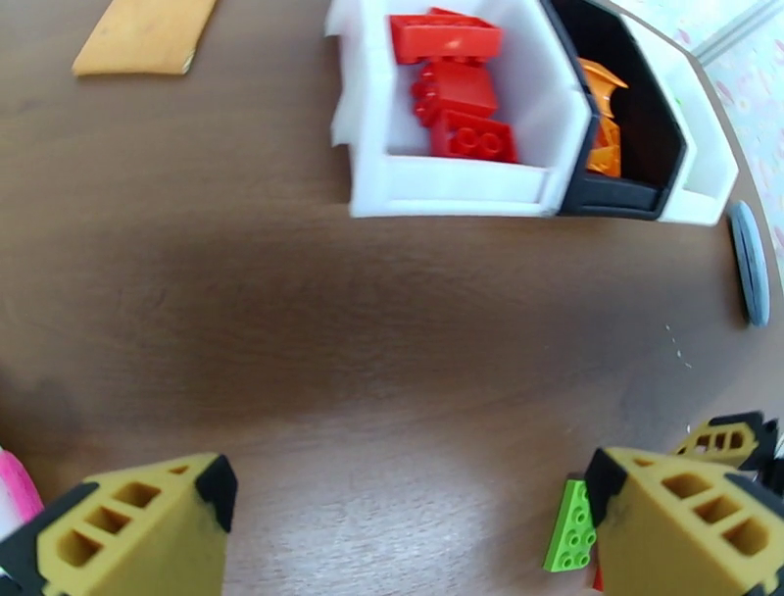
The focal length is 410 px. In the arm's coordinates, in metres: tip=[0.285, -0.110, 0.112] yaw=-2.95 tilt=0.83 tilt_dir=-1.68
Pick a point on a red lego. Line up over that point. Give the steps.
Red lego: at (459, 135)
Spot straight below the gripper: (336, 448)
Gap right in the image: about 0.057 m
Gap up in the image: about 0.167 m
Image right, in the arm's axes = (cos(yaw), sin(yaw)) = (cos(-2.95), sin(-2.95)) = (-0.982, -0.190)
Image up, in the arm's axes = (-sin(yaw), cos(yaw)) = (0.190, -0.982)
Move = gap right * image right + gap up * image up = 0.057 * (-0.982, -0.190) + 0.167 * (0.190, -0.982) = (-0.024, -0.175) m
Goal = tip + move = (0.285, -0.110) + (-0.024, -0.175) = (0.261, -0.285) m
Distance to move = sqrt((-0.024)^2 + (-0.175)^2) = 0.177 m
Lined up before the move (within 0.02 m)? 0.177 >= 0.02, so no
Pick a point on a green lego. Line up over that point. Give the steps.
Green lego: at (572, 538)
Spot straight below the gripper: (336, 448)
Gap right in the image: about 0.146 m
Gap up in the image: about -0.072 m
Image right, in the arm's axes = (cos(yaw), sin(yaw)) = (cos(-2.95), sin(-2.95)) = (-0.982, -0.190)
Image up, in the arm's axes = (-sin(yaw), cos(yaw)) = (0.190, -0.982)
Move = gap right * image right + gap up * image up = 0.146 * (-0.982, -0.190) + (-0.072) * (0.190, -0.982) = (-0.157, 0.043) m
Goal = tip + move = (0.285, -0.110) + (-0.157, 0.043) = (0.128, -0.067) m
Distance to move = sqrt((-0.157)^2 + 0.043^2) = 0.163 m
Lined up before the move (within 0.02 m)? 0.163 >= 0.02, so no
